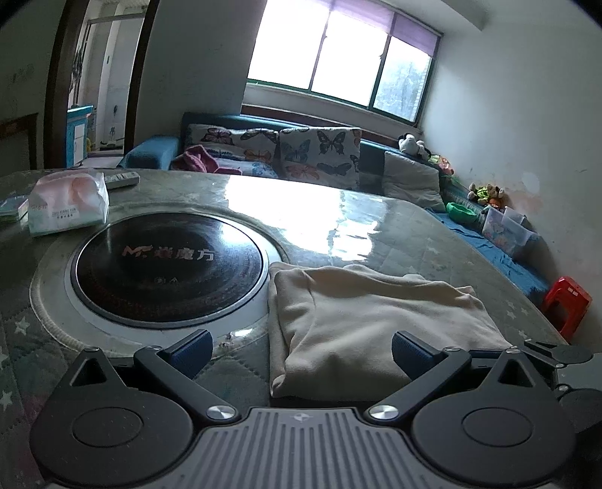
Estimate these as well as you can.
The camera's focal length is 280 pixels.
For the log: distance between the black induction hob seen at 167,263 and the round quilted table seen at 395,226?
17.4in.
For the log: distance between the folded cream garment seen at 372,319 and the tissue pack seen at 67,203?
15.7in.
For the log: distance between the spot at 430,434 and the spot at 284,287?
8.5in.
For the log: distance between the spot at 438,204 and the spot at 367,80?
64.3in.
